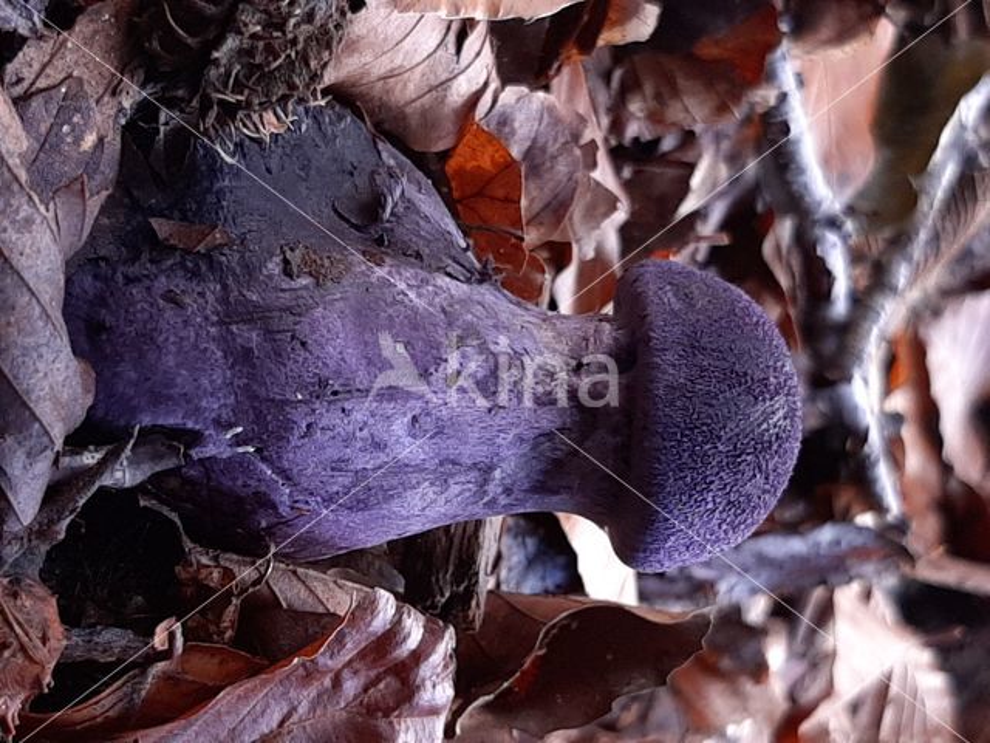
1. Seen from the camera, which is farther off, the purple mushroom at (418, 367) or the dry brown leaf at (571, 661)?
dry brown leaf
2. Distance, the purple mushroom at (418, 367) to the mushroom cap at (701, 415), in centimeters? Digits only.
3.0
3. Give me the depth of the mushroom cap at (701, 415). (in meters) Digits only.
0.182
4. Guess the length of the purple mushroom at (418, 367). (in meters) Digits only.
0.077
